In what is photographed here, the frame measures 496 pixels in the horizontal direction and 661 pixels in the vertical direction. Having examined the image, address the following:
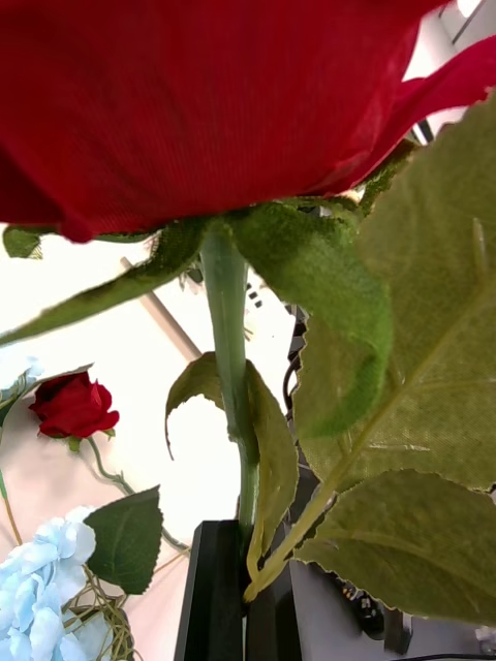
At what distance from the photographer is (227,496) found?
2.102 feet

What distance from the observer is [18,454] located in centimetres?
40.3

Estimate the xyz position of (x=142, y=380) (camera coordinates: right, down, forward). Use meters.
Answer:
(-0.155, 0.075, 0.608)

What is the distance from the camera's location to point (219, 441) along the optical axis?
696 mm

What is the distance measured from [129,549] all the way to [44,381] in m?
0.189

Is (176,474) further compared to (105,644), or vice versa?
(176,474)

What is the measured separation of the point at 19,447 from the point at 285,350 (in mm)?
524

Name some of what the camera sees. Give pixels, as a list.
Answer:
- red rose [208, 103]

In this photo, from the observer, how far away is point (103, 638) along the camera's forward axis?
325 mm

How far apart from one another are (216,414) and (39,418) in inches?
13.24

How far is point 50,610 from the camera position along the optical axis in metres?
0.302

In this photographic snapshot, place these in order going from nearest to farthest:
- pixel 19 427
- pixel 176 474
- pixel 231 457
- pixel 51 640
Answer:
pixel 51 640 → pixel 19 427 → pixel 176 474 → pixel 231 457

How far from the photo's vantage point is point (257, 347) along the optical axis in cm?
91.7

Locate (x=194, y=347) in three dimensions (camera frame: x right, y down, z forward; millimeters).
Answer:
(-97, 32, 772)

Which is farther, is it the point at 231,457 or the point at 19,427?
the point at 231,457

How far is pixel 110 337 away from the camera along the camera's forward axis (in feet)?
1.954

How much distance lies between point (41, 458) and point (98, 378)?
137mm

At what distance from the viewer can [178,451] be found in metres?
0.598
